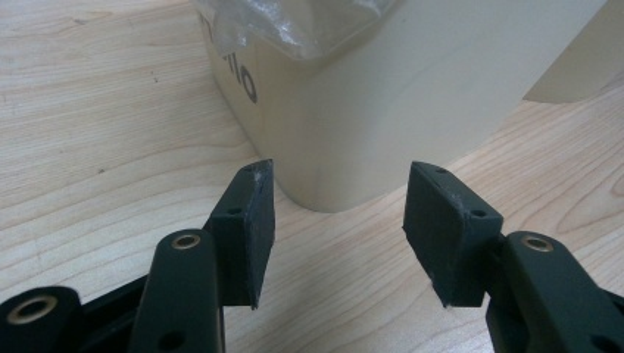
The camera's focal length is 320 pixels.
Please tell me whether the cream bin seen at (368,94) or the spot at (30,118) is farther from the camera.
The spot at (30,118), I'd say.
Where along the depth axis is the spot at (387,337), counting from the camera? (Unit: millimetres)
122 mm or so.
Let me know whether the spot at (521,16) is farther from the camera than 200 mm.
No
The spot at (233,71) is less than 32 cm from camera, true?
Yes
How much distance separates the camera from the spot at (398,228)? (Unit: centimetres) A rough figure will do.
Approximately 15 cm.
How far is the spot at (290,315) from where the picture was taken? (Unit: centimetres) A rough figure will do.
Maybe 12 cm.
